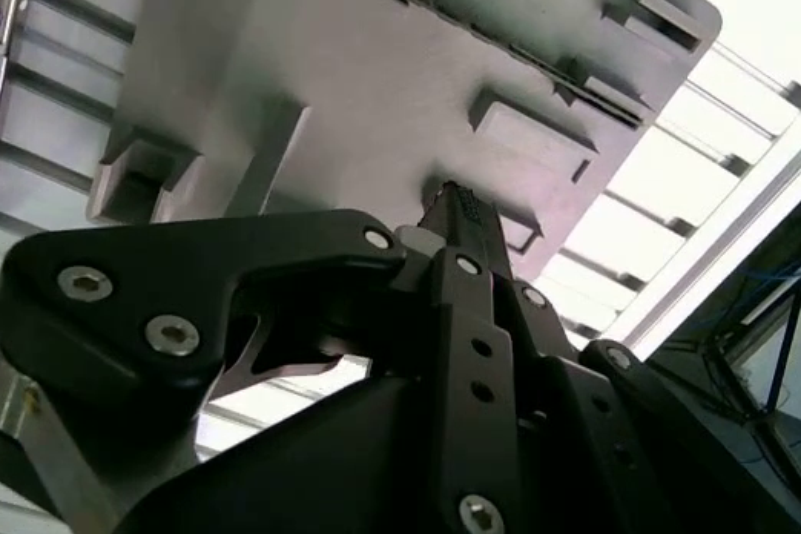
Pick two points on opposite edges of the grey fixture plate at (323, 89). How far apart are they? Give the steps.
True size ≈ 22.6 cm
Opposite edges: (139, 21), (660, 108)
Apparent size = sqrt((660 - 139)^2 + (108 - 21)^2) = 528 px
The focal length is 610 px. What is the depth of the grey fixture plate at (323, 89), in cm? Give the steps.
Depth = focal length * true size / apparent size = 610 * 22.6 / 528 = 26.1 cm
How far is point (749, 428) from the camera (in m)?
1.166
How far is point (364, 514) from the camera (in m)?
0.069
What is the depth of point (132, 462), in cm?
7.1
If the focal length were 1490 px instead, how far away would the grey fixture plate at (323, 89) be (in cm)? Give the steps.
Depth = focal length * true size / apparent size = 1490 * 22.6 / 528 = 63.8 cm
